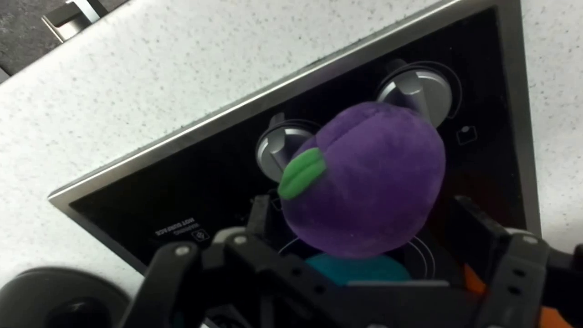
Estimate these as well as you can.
What's the z-distance of pixel [253, 13] from the camera? Report lengths in cm.
=> about 15.8 centimeters
Let me know the depth of pixel [520, 190]. Report lengths in cm.
=> about 22.6 centimeters
depth of pixel [313, 165]
Report lengths in cm.
=> about 14.2 centimeters
Tell me if pixel [55, 86] is farther away than pixel [10, 186].
=> no
